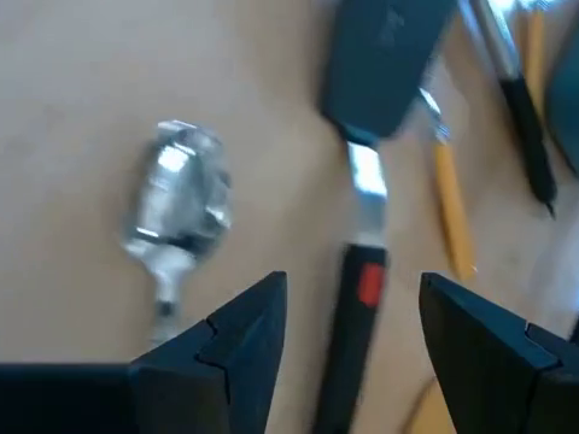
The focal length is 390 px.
To point the jaws dead-on at the small metal spoon, how much should they move horizontally and vertically in the tool frame? Answer in cm. Round it. -> left by 7, up by 1
How far must I push the gripper forward so the fingertips line up with the small metal spoon? Answer in cm. Round it. Just the number. -> 5
